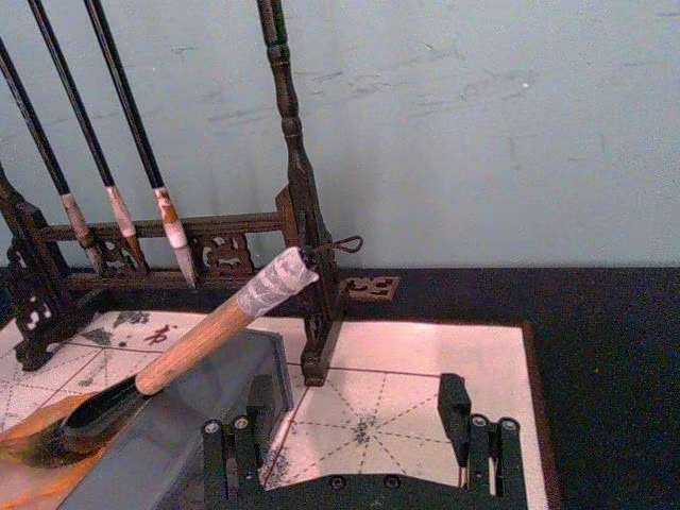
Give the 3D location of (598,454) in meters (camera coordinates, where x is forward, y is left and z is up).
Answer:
(0.212, -0.134, -0.102)

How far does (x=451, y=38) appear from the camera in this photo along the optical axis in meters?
0.31

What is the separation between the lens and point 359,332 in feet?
1.07

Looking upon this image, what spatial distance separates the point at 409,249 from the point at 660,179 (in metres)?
0.20

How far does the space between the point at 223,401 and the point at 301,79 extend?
0.866ft

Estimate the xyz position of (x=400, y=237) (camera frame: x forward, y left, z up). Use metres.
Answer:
(0.398, -0.059, 0.017)

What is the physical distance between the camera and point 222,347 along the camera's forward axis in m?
0.23

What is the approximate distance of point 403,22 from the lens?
12.16 inches

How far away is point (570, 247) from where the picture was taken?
14.08 inches

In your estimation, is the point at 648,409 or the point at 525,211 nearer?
the point at 648,409

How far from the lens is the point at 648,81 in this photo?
0.29 meters

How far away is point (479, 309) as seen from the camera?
32.8cm

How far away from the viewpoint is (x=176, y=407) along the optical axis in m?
0.20

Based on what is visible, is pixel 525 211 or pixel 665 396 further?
pixel 525 211

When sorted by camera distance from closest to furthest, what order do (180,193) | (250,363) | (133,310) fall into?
(250,363)
(133,310)
(180,193)

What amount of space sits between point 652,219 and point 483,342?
0.18 meters

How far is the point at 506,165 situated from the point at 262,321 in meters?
0.24

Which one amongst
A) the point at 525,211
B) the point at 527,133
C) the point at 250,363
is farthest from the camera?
the point at 525,211

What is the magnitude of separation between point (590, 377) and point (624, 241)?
15.0 cm

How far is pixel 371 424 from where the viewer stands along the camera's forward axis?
25.0 cm

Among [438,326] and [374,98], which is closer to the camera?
[438,326]

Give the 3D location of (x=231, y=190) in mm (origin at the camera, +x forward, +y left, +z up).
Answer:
(425, 108, 66)

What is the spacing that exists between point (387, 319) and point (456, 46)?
0.21 metres
